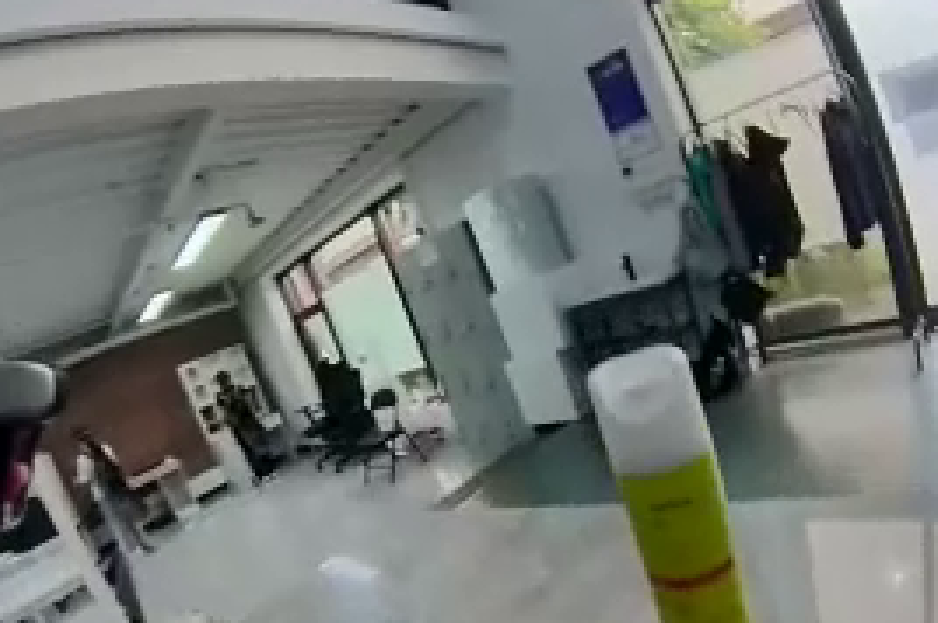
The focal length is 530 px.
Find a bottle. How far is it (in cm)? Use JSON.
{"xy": [673, 509], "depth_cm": 26.3}
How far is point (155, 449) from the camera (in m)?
5.059
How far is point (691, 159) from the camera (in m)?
2.670
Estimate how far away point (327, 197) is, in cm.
467.3
